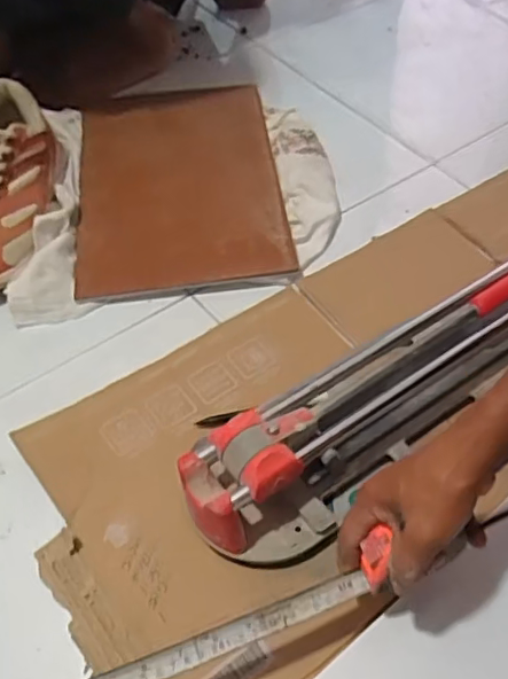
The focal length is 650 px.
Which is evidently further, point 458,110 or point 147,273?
point 458,110

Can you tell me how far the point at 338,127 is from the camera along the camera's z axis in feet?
3.550

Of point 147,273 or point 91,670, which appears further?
point 147,273

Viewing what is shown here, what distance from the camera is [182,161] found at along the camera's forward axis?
0.937 metres

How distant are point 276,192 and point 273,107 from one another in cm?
21.7

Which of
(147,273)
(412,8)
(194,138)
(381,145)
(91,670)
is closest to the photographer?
(91,670)

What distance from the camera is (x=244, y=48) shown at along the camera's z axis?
46.08 inches

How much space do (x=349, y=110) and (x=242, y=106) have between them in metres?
0.193

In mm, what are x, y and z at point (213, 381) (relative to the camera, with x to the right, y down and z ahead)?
(-39, 47, 691)

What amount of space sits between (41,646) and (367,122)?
897mm

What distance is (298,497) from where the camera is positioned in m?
0.564

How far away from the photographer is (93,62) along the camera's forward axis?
3.536ft

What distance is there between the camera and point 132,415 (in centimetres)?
67.0

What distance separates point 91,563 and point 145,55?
0.831m

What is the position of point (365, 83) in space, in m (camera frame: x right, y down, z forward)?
(0.191, -0.417, 1.125)

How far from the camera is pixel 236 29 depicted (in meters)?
1.247

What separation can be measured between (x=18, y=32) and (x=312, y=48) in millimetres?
458

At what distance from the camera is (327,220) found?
83.5 centimetres

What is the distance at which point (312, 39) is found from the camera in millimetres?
1186

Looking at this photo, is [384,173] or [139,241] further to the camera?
[384,173]

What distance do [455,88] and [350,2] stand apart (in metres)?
0.312

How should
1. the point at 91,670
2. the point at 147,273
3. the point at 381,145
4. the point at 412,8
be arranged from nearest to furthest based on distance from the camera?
the point at 91,670 < the point at 147,273 < the point at 381,145 < the point at 412,8

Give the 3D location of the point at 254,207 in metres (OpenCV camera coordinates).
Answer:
(0.005, -0.161, 0.850)
